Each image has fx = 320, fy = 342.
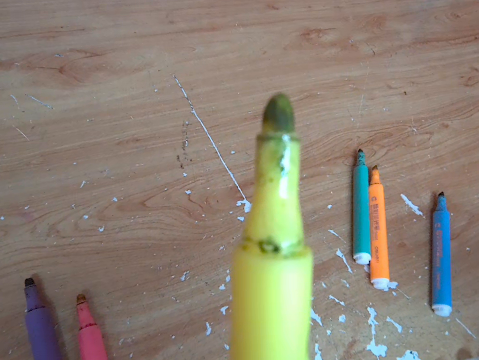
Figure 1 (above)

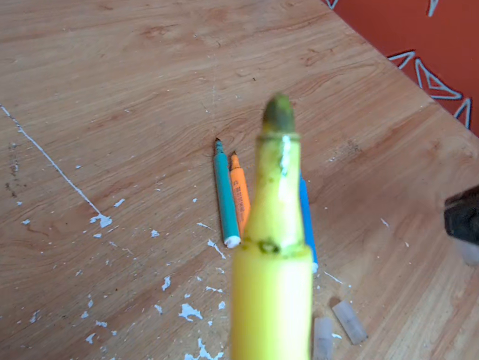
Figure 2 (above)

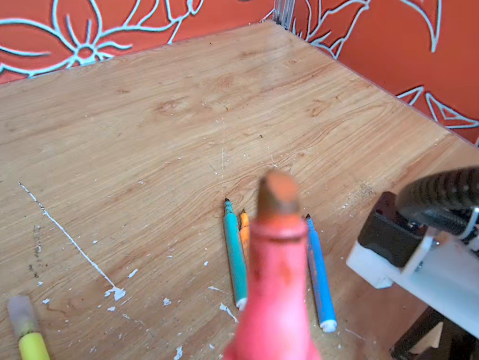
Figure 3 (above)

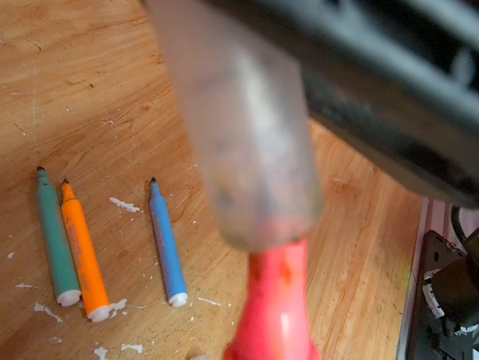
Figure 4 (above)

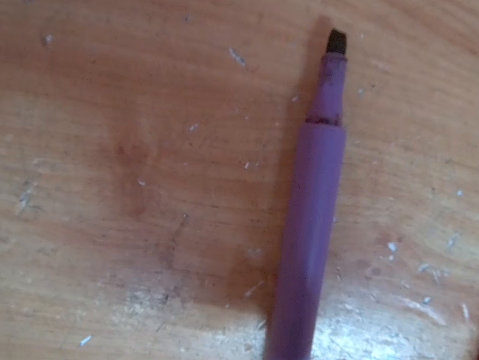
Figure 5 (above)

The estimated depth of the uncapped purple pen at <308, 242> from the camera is 9.8 cm.
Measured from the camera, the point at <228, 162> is 11.0 cm away.
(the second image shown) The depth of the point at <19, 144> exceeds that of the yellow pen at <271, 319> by 25.7 cm.
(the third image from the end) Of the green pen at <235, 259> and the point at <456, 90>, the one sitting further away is the point at <456, 90>.
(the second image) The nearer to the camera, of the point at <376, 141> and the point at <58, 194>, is the point at <58, 194>.
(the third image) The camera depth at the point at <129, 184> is 37.4 cm.
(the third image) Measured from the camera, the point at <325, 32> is 73.2 cm away.
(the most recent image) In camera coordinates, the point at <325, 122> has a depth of 9.5 cm.
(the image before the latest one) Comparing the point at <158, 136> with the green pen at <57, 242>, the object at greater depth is the point at <158, 136>.
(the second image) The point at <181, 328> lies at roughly 24.9 cm from the camera.
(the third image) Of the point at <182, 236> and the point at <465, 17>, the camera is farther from the point at <465, 17>.
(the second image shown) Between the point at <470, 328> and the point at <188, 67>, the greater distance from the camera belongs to the point at <188, 67>.
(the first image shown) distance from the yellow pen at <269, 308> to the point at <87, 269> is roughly 24.7 cm
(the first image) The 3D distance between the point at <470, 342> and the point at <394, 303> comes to 7.1 cm.
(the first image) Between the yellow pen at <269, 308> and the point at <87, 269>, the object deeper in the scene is the point at <87, 269>.
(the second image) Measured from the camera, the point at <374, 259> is 32.6 cm away.
